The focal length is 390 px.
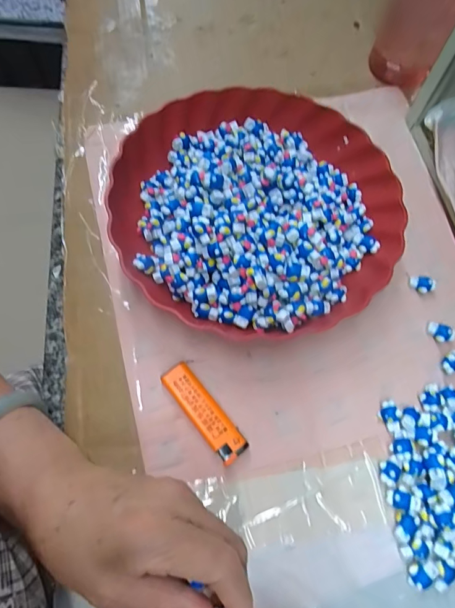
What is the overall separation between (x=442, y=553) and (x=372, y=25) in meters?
0.59

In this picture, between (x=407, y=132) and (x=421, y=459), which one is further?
(x=407, y=132)

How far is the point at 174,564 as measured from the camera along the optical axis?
7.33 inches

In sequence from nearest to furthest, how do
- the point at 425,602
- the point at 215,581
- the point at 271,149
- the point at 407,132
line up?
the point at 215,581
the point at 425,602
the point at 271,149
the point at 407,132

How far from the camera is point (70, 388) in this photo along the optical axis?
0.30 metres

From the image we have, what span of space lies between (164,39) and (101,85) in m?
0.11

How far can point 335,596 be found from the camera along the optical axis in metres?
0.26

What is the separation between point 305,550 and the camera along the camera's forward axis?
0.27 metres

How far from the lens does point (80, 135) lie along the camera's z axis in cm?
40.1

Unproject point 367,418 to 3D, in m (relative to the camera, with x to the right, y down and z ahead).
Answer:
(0.110, 0.090, 0.308)

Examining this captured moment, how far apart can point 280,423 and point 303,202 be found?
0.18m

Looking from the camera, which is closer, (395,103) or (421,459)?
(421,459)

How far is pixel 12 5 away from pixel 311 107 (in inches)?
74.29

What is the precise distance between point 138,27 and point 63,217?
0.28m

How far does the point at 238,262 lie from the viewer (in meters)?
0.30

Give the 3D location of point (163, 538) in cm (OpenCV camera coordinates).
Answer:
(-3.1, 11.2, 18.8)

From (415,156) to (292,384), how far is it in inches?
11.19

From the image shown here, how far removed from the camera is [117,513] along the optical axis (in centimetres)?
19.9

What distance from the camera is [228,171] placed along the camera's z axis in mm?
336

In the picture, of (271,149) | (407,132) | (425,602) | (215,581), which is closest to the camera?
(215,581)

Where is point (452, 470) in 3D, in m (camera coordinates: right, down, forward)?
(0.161, 0.119, 0.282)

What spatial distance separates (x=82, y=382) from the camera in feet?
1.00

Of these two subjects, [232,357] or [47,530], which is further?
[232,357]
